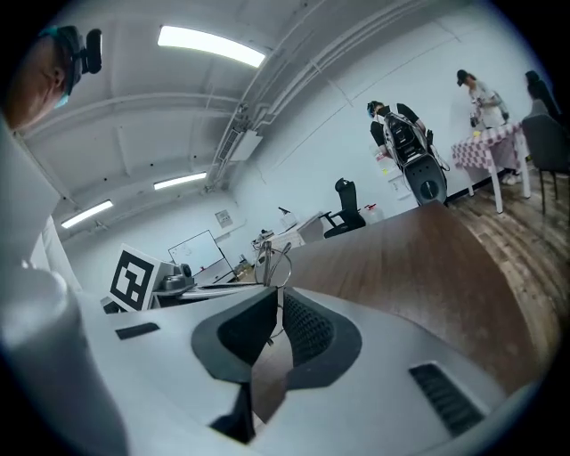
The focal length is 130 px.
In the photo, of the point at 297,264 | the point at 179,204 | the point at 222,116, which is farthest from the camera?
the point at 179,204

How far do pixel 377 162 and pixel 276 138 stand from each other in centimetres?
213.7

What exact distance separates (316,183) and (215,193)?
11.321 ft

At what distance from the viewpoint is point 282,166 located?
2.932m

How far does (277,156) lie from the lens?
292.1 centimetres

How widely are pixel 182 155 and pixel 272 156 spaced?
2147mm

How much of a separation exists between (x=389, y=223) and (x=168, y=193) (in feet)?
14.749

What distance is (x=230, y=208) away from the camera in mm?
4515

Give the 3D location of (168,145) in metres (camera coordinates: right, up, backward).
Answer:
(-2.313, 1.596, -2.057)

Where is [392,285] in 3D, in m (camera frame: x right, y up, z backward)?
(0.262, -0.147, -0.249)

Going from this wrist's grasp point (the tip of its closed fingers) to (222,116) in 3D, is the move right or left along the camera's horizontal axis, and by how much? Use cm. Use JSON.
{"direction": "left", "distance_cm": 113.5}

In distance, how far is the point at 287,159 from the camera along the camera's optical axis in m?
2.794

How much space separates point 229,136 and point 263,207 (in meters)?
2.022

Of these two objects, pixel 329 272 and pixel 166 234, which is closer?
pixel 329 272

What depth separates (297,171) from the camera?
2.735 m

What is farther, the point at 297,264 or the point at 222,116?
the point at 222,116

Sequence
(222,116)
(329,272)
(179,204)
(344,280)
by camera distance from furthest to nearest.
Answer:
1. (179,204)
2. (222,116)
3. (329,272)
4. (344,280)

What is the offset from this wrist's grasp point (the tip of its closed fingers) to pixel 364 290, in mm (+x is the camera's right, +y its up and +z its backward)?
(219, -120, -185)

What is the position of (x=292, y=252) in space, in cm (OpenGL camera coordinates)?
(8.2, -21.7, -98.3)

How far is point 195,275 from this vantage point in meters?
2.955

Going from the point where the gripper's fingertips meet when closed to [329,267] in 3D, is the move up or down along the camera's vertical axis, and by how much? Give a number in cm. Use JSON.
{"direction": "down", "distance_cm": 12.2}

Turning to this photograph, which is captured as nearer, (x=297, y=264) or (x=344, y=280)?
(x=344, y=280)

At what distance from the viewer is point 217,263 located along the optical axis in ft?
12.242

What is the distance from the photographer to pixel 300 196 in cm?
290.0

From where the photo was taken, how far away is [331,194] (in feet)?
7.944

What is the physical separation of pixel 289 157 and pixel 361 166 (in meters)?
1.494

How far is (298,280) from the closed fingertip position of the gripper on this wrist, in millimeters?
472
